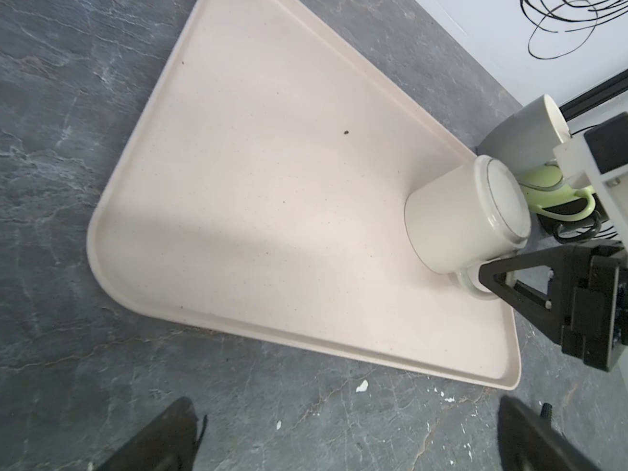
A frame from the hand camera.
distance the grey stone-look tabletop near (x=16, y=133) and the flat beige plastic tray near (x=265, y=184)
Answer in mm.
about 120 millimetres
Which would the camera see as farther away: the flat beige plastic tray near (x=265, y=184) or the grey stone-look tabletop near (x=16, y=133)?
the flat beige plastic tray
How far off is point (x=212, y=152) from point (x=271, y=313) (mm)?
about 100 millimetres
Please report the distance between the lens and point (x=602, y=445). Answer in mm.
about 406 millimetres
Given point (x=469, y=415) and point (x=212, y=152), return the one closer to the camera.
point (x=212, y=152)
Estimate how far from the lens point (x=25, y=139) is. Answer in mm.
about 161 millimetres
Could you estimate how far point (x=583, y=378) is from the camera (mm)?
about 433 millimetres
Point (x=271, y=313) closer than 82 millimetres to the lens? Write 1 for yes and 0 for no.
0
